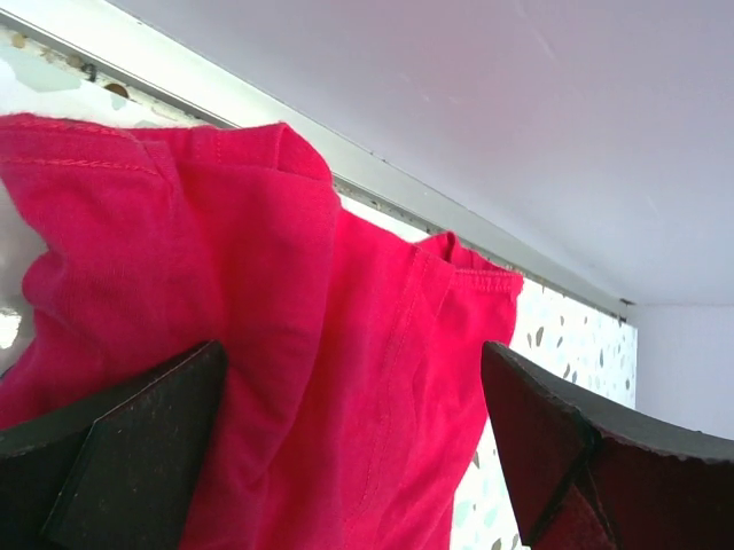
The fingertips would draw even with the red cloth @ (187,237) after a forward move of 13 mm.
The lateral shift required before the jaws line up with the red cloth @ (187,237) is 45 mm to the left.
